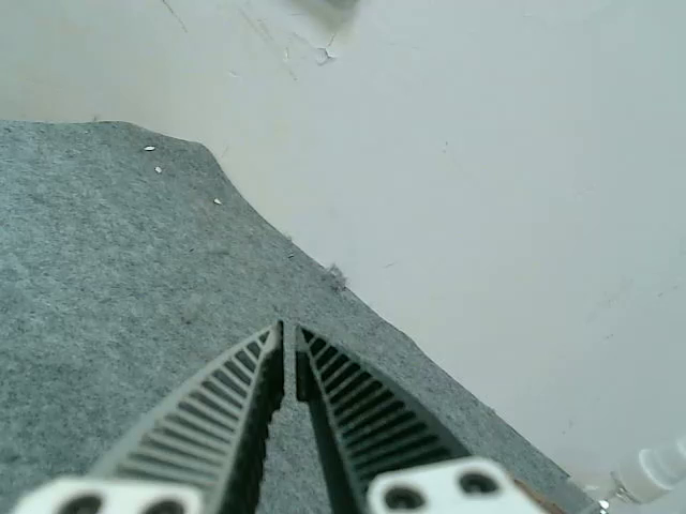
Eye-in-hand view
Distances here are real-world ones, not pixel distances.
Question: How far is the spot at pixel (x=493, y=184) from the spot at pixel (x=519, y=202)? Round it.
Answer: It's about 3 cm.

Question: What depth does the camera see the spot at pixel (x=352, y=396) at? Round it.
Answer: Close to 10 cm.

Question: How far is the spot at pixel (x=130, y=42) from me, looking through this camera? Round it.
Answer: I'd estimate 68 cm.

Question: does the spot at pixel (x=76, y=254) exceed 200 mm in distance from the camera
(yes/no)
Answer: Yes.

